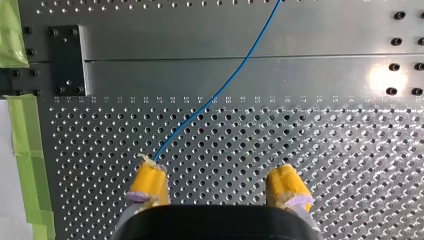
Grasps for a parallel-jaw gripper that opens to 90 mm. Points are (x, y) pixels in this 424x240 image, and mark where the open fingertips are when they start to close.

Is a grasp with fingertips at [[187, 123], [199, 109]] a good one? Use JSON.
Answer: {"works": false, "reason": "too_narrow"}

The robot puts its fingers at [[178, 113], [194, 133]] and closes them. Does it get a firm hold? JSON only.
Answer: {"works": true}

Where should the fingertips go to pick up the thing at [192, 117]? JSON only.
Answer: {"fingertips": [[187, 109], [199, 124]]}

